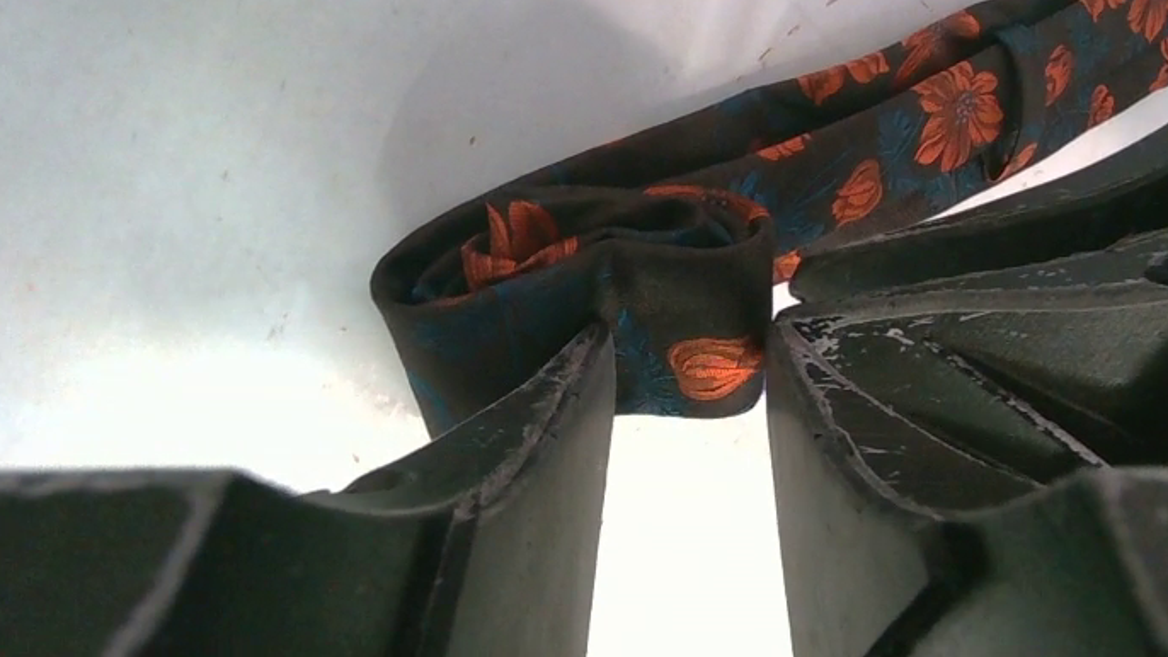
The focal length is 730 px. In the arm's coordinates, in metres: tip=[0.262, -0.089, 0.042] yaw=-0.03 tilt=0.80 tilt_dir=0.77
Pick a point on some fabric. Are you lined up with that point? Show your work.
Fabric: at (642, 237)
Where the gripper would land, going straight down: (679, 338)
Offset right in the image ≈ -0.007 m
Offset up in the image ≈ 0.022 m
Image right, in the arm's axes = (cos(yaw), sin(yaw)) = (cos(-0.03), sin(-0.03)) = (1.000, -0.030)
Image up, in the arm's axes = (-sin(yaw), cos(yaw)) = (0.030, 1.000)
Move = offset right × image right + offset up × image up = -0.007 × (1.000, -0.030) + 0.022 × (0.030, 1.000) = (-0.006, 0.022) m
New position = tip + move = (0.262, -0.089) + (-0.006, 0.022) = (0.256, -0.067) m
Length of the move = √((-0.006)² + 0.022²) = 0.023 m
Lined up (within 0.02 m)? 0.023 ≥ 0.02, so no
